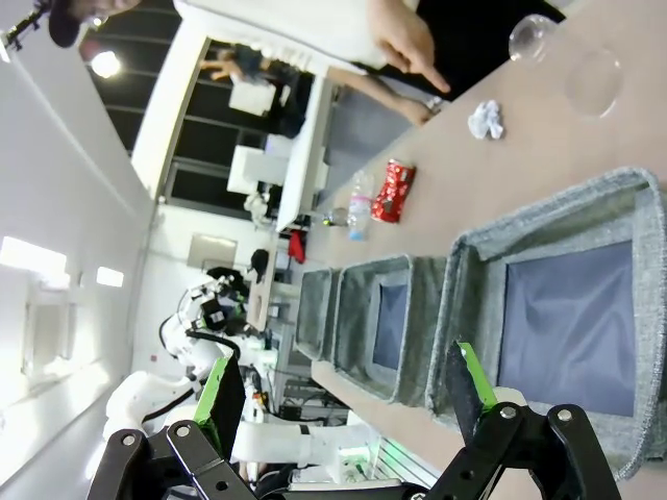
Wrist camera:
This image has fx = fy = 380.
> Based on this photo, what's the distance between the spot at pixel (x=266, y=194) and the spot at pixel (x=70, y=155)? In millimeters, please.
2629 mm
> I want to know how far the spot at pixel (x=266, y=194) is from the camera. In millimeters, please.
4830 mm
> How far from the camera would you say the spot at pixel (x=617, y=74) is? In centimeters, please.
28.6 cm
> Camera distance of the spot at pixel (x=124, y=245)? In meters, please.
4.481 m
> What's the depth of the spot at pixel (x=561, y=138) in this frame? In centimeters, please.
37.1 cm
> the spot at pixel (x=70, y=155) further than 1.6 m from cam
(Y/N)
Y
